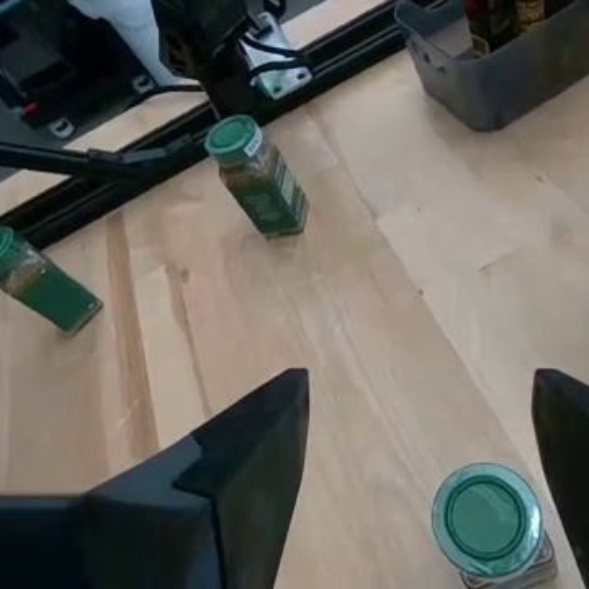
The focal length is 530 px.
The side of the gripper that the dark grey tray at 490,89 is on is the right.
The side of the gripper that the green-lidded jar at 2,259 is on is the left.
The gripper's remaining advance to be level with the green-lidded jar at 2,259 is 31.5 cm.
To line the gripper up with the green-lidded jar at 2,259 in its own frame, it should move 31.2 cm left and 6.7 cm down.
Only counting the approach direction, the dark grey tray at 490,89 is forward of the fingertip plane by 37.5 cm.
